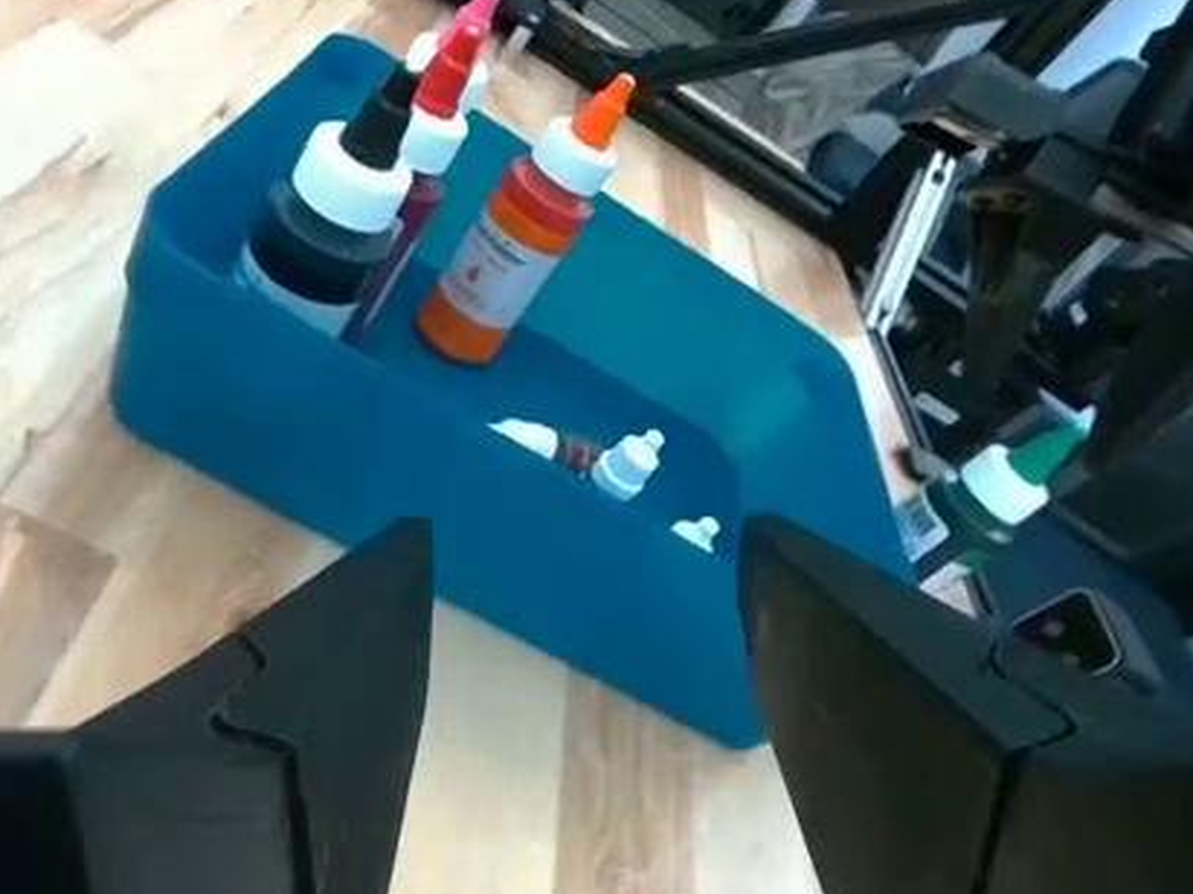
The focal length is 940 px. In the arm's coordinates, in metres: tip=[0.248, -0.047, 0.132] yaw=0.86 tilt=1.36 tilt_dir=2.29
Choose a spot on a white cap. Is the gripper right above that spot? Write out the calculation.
White cap: pixel (349, 190)
Where the gripper would land: below the picture
Gap right in the picture ≈ -0.036 m
Gap up in the picture ≈ 0.140 m
Picture right, in the arm's axes = (cos(yaw), sin(yaw)) = (cos(0.86), sin(0.86)) = (0.652, 0.758)
Picture up, in the arm's axes = (-sin(yaw), cos(yaw)) = (-0.758, 0.652)
Move = gap right * picture right + gap up * picture up = -0.036 * (0.652, 0.758) + 0.140 * (-0.758, 0.652) = (-0.130, 0.064) m
Target = tip + move = (0.248, -0.047) + (-0.130, 0.064) = (0.118, 0.017) m
Length of the move = sqrt((-0.130)^2 + 0.064^2) = 0.145 m
Lined up (within 0.02 m)? 0.145 >= 0.02, so no
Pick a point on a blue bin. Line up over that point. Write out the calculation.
Blue bin: pixel (338, 428)
Where the gripper would land: below the picture
Gap right in the picture ≈ -0.010 m
Gap up in the picture ≈ 0.118 m
Picture right, in the arm's axes = (cos(yaw), sin(yaw)) = (cos(0.86), sin(0.86)) = (0.652, 0.758)
Picture up, in the arm's axes = (-sin(yaw), cos(yaw)) = (-0.758, 0.652)
Move = gap right * picture right + gap up * picture up = -0.010 * (0.652, 0.758) + 0.118 * (-0.758, 0.652) = (-0.096, 0.069) m
Target = tip + move = (0.248, -0.047) + (-0.096, 0.069) = (0.152, 0.022) m
Length of the move = sqrt((-0.096)^2 + 0.069^2) = 0.118 m
Lined up before the move (within 0.02 m)? 0.118 >= 0.02, so no
